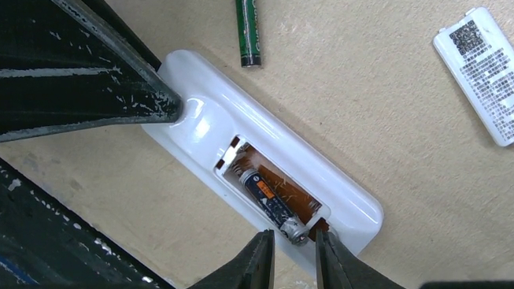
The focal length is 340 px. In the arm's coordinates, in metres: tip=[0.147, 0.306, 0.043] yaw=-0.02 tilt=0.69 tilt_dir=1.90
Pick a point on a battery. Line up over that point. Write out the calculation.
Battery: at (292, 227)
Spot straight below the gripper: (300, 228)
Gap right in the image ≈ -0.004 m
Gap up in the image ≈ 0.000 m
Image right, in the arm's axes = (cos(yaw), sin(yaw)) = (cos(-0.02), sin(-0.02)) = (1.000, -0.020)
Image up, in the arm's axes = (-sin(yaw), cos(yaw)) = (0.020, 1.000)
Move = gap right × image right + gap up × image up = -0.004 × (1.000, -0.020) + 0.000 × (0.020, 1.000) = (-0.004, 0.000) m
Target = tip + move = (0.147, 0.306) + (-0.004, 0.000) = (0.143, 0.306) m
Length of the move = √((-0.004)² + 0.000²) = 0.004 m
Lined up before moving (within 0.02 m)? 0.004 < 0.02, so yes
